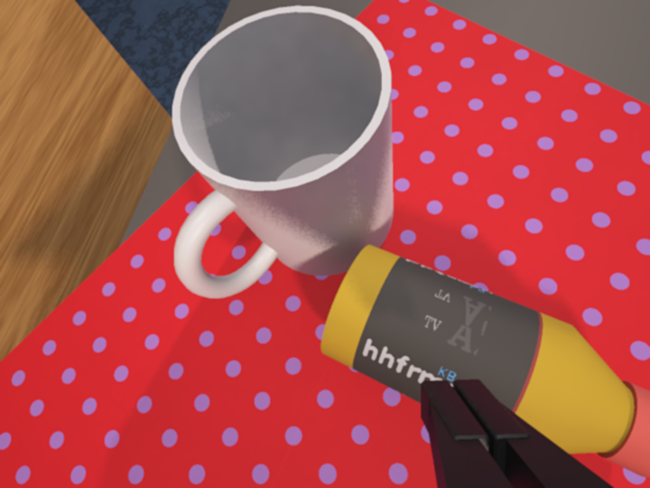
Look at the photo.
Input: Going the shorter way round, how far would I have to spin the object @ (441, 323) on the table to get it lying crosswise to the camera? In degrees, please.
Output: 26
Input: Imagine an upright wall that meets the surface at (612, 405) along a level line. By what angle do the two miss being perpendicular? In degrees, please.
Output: 30
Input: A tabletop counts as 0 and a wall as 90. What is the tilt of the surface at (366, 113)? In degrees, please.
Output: 90
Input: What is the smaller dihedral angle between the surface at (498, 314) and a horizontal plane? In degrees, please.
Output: 33
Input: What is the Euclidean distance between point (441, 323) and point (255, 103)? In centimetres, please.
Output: 13
